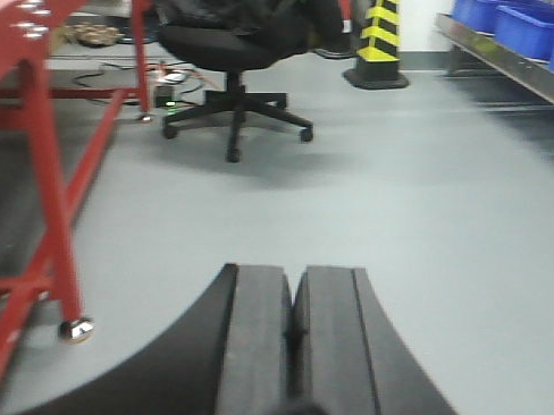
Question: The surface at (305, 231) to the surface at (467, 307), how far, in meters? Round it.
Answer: 0.52 meters.

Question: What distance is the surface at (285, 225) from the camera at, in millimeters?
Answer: 1778 millimeters.

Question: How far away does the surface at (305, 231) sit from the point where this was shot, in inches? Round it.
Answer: 69 inches.

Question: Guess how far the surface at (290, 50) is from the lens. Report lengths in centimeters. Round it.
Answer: 203 centimeters.

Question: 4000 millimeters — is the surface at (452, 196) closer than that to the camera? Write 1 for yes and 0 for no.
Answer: 1

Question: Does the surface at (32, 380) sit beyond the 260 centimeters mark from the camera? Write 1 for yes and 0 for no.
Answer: 0

